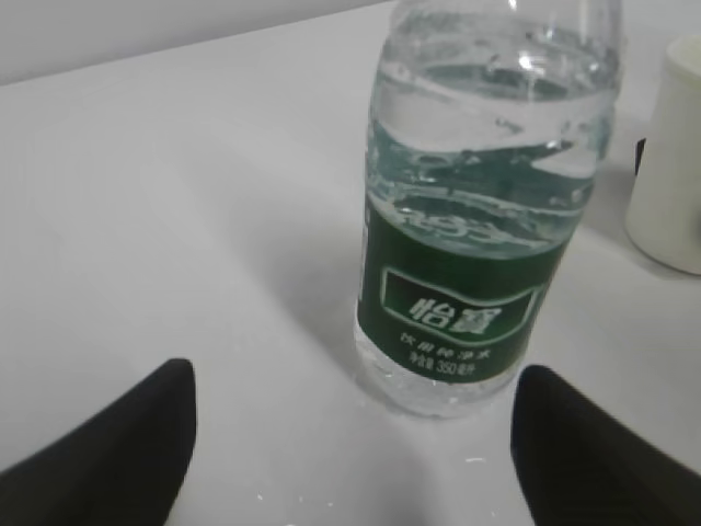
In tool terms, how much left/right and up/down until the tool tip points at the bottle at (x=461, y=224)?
Right 2.1 centimetres, then up 3.6 centimetres.
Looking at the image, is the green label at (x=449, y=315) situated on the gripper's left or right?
Right.
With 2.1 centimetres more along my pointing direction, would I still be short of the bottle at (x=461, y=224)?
No.
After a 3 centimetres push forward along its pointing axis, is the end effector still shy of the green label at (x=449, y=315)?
No.
